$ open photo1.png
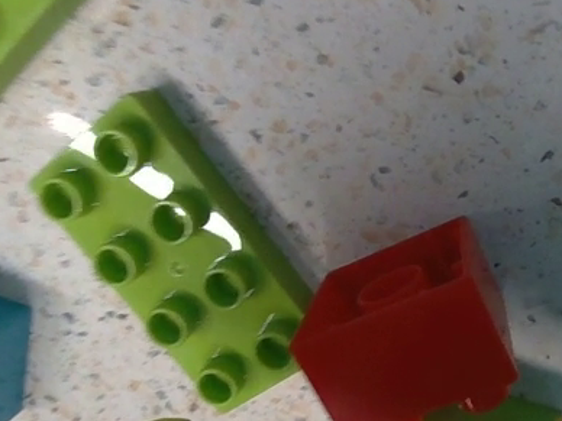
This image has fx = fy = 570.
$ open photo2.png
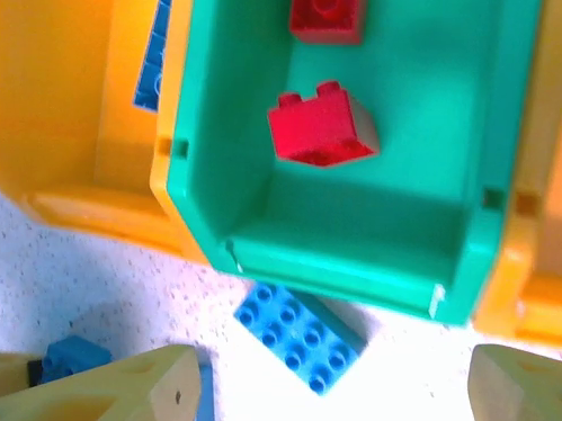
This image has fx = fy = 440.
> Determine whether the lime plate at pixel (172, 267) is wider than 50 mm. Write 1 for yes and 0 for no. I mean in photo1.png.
0
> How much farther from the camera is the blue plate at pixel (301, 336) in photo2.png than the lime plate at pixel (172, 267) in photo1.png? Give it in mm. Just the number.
102
